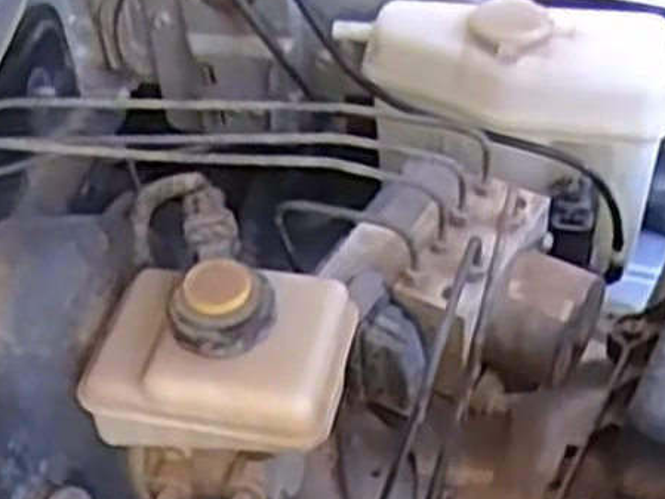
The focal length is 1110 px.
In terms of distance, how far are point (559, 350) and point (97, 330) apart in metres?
0.241

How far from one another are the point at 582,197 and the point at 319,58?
0.628ft

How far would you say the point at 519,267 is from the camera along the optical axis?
593 millimetres

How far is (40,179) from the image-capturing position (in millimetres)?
682

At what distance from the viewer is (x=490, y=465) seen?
2.224ft

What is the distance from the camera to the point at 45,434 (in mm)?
521

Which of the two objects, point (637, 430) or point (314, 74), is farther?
point (314, 74)

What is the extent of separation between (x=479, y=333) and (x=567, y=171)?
12.7 centimetres

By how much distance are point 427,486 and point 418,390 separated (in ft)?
0.373

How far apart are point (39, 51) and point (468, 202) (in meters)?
0.289

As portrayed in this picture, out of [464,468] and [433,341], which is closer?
[433,341]

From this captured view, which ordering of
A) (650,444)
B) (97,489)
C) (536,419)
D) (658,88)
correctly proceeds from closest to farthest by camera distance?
1. (650,444)
2. (97,489)
3. (658,88)
4. (536,419)

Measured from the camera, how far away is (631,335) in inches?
23.89

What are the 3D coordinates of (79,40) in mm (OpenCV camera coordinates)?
(-176, -145, 759)

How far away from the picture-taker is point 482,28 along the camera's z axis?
24.59 inches

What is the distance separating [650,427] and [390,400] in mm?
160

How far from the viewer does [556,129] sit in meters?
0.622

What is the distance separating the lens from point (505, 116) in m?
0.627

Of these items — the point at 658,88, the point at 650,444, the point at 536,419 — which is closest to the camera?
the point at 650,444

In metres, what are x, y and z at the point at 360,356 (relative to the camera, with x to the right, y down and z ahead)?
(0.015, 0.056, 0.580)

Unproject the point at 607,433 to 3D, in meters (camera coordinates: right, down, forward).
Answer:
(0.135, 0.090, 0.552)

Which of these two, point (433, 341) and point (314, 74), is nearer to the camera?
point (433, 341)

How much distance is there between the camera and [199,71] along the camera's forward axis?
29.26 inches
